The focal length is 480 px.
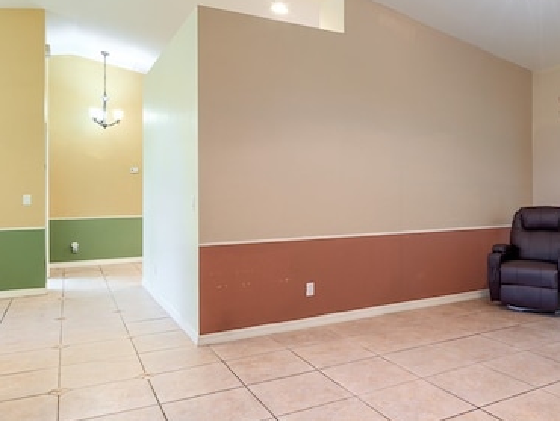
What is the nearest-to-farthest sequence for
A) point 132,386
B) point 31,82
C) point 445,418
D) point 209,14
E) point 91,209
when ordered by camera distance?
point 445,418 < point 132,386 < point 209,14 < point 31,82 < point 91,209

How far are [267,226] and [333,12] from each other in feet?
7.31

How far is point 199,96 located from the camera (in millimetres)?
4050

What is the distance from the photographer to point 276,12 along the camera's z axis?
5.42m

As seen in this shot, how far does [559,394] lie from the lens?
277 centimetres

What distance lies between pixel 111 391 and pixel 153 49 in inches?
216

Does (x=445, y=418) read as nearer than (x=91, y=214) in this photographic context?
Yes

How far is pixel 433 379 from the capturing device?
3129 mm

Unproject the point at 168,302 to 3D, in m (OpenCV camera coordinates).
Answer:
(-1.11, 0.95, 5.34)

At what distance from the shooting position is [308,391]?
10.1 ft

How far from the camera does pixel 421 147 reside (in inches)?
195

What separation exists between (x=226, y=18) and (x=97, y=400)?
9.71ft

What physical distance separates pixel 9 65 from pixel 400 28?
4596 mm

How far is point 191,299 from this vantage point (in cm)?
435

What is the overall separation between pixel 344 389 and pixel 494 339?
158cm

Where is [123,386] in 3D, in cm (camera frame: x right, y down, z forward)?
(-98, 114, 339)

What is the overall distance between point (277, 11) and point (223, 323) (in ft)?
11.1

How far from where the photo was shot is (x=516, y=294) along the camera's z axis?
4.66 m

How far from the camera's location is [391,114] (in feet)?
15.7

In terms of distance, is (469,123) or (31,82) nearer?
(469,123)

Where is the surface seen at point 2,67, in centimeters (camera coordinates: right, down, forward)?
(-317, -168, 623)

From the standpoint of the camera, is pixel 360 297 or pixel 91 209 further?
pixel 91 209

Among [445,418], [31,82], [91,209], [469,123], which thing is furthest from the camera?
[91,209]
